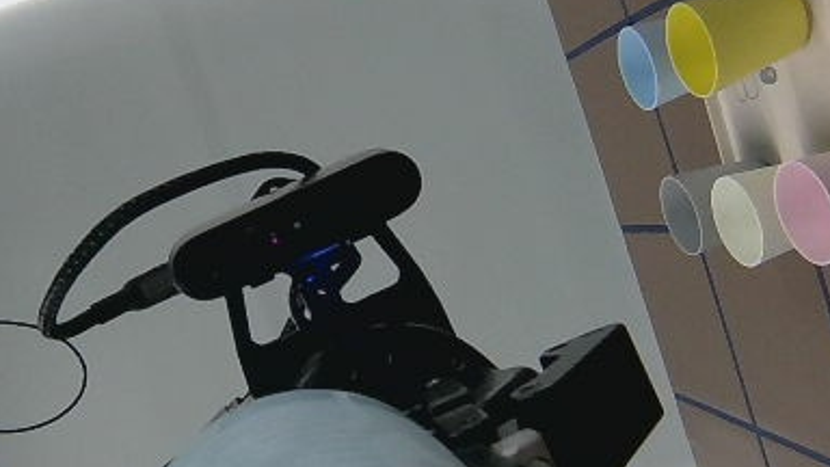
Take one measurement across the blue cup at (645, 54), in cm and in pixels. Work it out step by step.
Physical span ≈ 7.4 cm
Endpoints: (636, 24), (660, 105)
Span in the image = sqrt((660 - 636)^2 + (105 - 24)^2) = 84 px
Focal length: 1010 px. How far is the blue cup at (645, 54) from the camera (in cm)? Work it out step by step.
Distance = focal length * physical span / span in the image = 1010 * 7.4 / 84 = 89.0 cm
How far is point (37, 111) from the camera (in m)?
2.089
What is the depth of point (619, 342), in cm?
25.6
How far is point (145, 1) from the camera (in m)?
2.078
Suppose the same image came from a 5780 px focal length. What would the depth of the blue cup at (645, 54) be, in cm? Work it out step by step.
Distance = focal length * physical span / span in the image = 5780 * 7.4 / 84 = 509.2 cm
